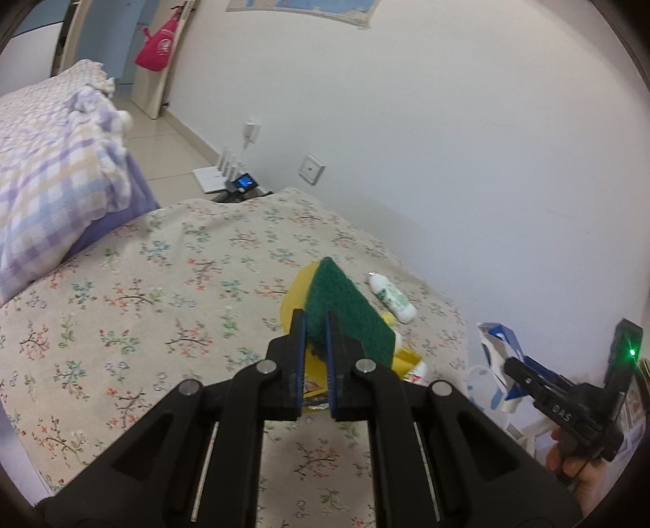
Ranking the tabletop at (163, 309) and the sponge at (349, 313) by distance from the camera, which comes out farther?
tabletop
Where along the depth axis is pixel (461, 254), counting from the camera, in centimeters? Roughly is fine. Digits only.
64
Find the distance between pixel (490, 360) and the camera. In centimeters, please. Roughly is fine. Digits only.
18
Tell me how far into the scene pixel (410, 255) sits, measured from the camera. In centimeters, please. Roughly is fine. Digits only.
75
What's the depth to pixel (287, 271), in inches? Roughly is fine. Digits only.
16
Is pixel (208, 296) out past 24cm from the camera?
Yes.
